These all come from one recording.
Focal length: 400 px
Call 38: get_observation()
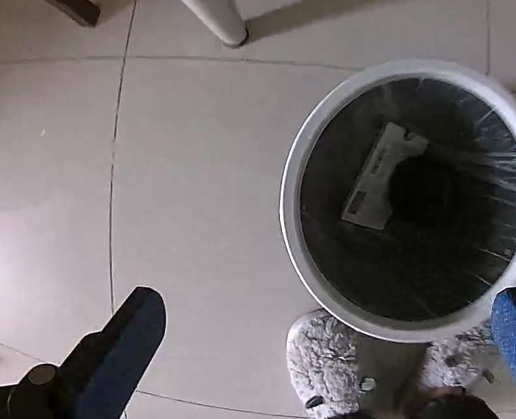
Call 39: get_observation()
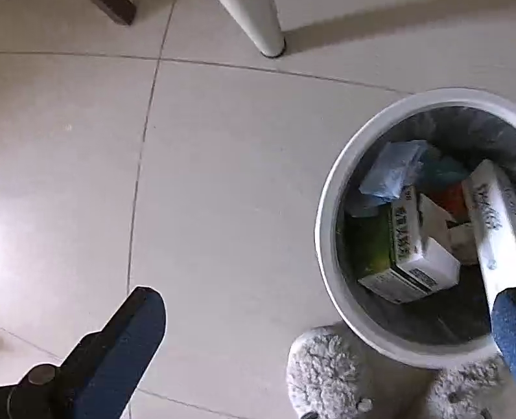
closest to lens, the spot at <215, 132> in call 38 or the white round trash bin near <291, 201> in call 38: the white round trash bin near <291, 201> in call 38
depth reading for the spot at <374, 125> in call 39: 31.7 centimetres
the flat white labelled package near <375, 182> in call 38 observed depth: 50.8 centimetres
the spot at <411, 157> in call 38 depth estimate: 49.8 centimetres
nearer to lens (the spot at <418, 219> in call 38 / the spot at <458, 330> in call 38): the spot at <458, 330> in call 38
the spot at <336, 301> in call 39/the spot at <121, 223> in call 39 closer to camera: the spot at <336, 301> in call 39
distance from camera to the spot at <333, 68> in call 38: 56.6 centimetres
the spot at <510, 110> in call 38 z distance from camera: 29.2 centimetres
